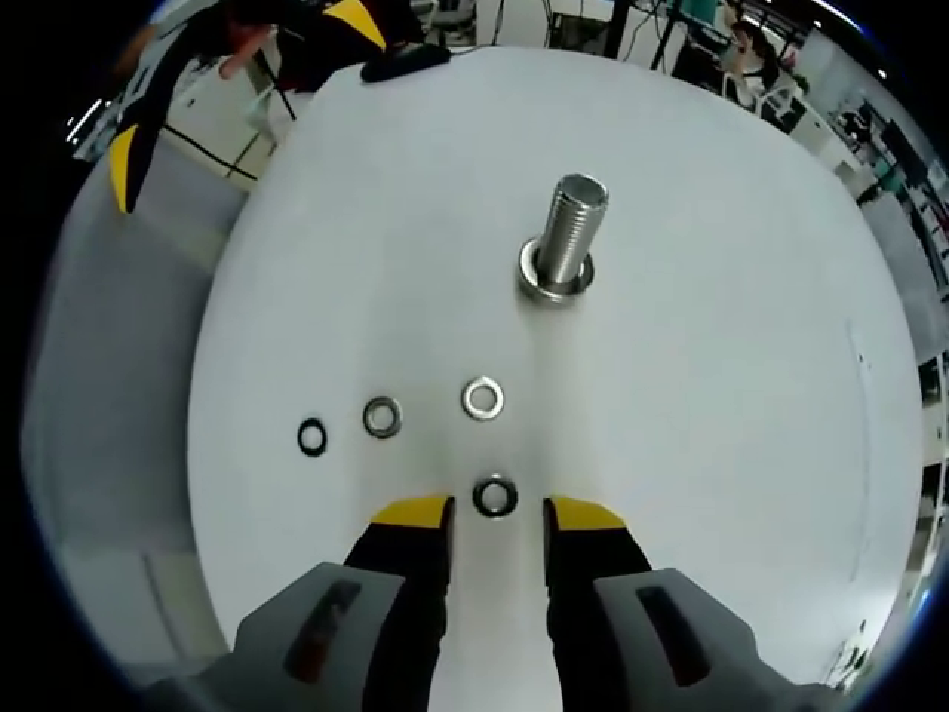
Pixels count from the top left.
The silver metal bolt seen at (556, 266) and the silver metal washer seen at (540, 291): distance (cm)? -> 1.6cm.
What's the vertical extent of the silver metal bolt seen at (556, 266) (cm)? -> 6.6cm.
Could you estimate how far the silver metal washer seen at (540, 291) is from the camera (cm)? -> 13.7cm.
